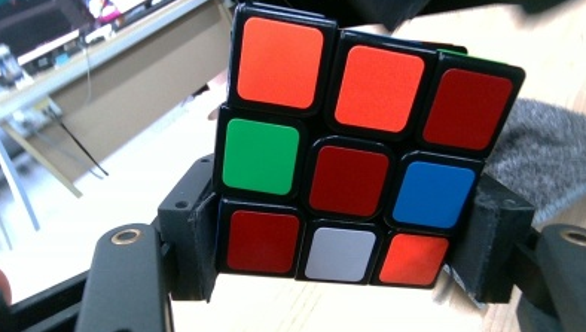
How far off is the cube near 351,149 from whoever took this picture, in cm? Round it.
Answer: 7cm.
Judging from the image, how far is the cube near 351,149 from the spot at 36,15, in cm? Round it.
Answer: 213cm.
Find the depth of the spot at 375,148. (in cm) Round it.
Answer: 7cm.
